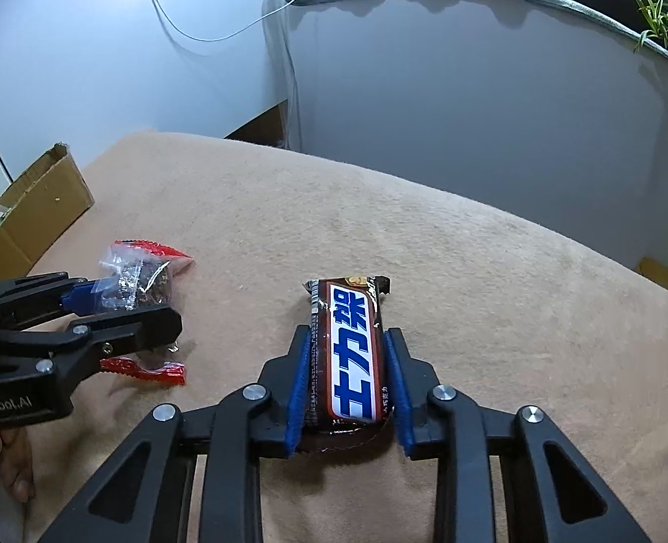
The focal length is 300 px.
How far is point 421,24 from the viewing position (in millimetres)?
388

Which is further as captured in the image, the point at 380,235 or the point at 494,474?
the point at 380,235

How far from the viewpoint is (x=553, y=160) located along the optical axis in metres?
0.43

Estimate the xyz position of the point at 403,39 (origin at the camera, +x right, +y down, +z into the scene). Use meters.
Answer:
(0.129, -0.436, 0.427)

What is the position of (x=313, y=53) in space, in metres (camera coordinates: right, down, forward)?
(-0.051, -0.485, 0.539)

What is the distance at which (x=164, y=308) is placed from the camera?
12.2 centimetres

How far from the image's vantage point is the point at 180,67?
0.40 m

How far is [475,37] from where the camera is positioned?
1.173ft

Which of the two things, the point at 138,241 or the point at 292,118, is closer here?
the point at 138,241

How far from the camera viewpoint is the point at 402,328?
0.13 metres

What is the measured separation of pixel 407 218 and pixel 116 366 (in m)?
0.18

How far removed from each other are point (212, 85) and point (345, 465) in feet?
2.08

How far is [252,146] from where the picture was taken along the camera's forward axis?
0.820 feet

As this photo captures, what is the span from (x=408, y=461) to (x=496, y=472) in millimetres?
38

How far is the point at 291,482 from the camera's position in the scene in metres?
0.10

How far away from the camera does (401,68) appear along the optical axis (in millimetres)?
477

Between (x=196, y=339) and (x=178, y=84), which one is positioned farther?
(x=178, y=84)

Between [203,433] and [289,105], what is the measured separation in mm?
780

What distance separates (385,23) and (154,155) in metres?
0.48

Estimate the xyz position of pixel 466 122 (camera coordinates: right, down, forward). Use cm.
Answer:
(25.6, -28.8, 48.9)

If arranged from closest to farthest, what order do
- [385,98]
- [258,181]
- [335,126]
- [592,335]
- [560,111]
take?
[592,335], [258,181], [560,111], [385,98], [335,126]

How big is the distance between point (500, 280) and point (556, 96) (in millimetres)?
477

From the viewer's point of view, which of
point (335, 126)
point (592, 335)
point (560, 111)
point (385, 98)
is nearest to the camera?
point (592, 335)
